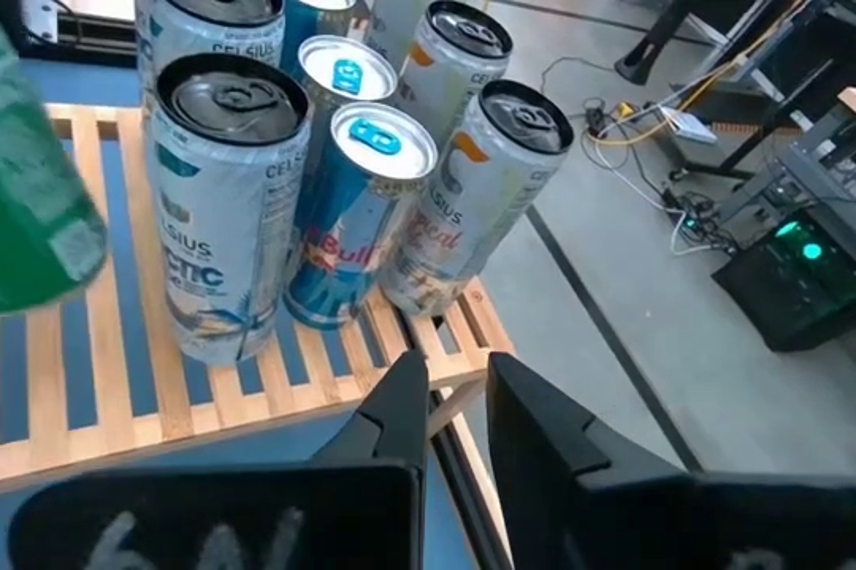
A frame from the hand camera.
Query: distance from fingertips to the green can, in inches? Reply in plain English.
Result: Roughly 7.2 inches.
